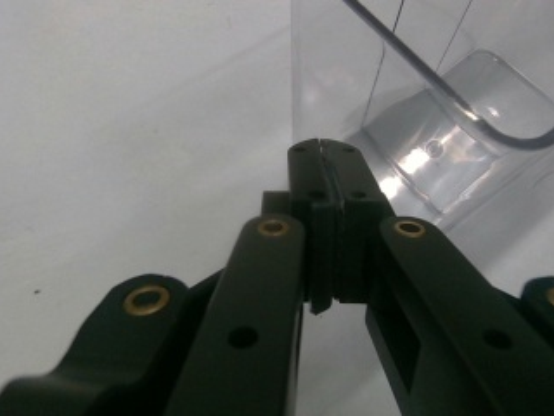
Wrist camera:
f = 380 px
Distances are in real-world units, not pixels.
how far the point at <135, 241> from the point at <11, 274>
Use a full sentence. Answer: A string stretched from the point at <135, 241> to the point at <11, 274> would measure 5 cm.
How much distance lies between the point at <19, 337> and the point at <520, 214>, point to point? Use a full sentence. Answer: The point at <19, 337> and the point at <520, 214> sit about 20 cm from each other.
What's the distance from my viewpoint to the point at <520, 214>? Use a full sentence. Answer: Seen from the camera, the point at <520, 214> lies at a depth of 15 cm.
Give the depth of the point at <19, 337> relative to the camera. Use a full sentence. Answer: The point at <19, 337> sits 14 cm from the camera.
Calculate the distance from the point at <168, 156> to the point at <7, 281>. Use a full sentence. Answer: The distance separating the point at <168, 156> and the point at <7, 281> is roughly 8 cm.
